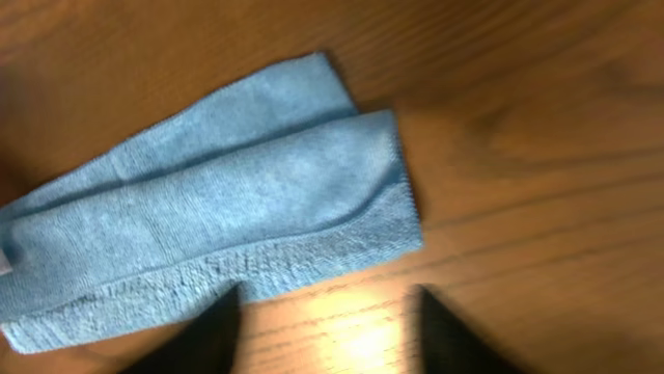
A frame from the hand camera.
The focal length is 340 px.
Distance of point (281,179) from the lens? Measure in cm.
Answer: around 19.3cm
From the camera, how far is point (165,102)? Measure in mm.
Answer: around 228mm
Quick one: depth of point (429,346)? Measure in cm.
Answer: around 7.5cm
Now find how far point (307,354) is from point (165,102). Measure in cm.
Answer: around 19.6cm
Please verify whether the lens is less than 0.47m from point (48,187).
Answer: yes
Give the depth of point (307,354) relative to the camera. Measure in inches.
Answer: around 8.9in
